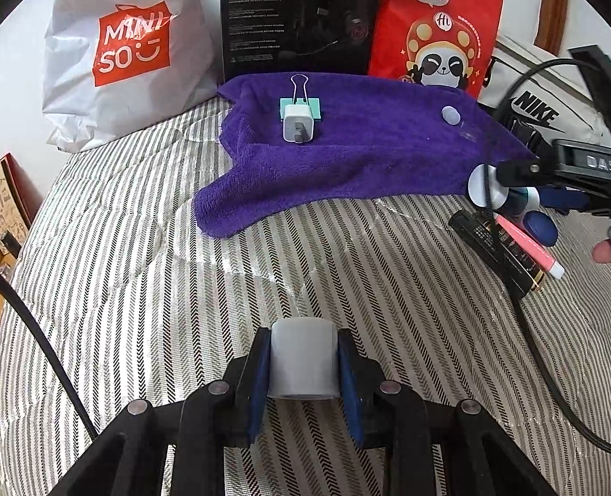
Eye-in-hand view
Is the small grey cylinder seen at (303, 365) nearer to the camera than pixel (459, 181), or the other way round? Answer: The small grey cylinder seen at (303, 365).
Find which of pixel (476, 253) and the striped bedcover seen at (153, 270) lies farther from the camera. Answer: Pixel (476, 253).
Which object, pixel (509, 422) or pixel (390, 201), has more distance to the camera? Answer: Pixel (390, 201).
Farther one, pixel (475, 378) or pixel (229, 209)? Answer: Pixel (229, 209).
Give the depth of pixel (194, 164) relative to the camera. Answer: 21.6 cm.
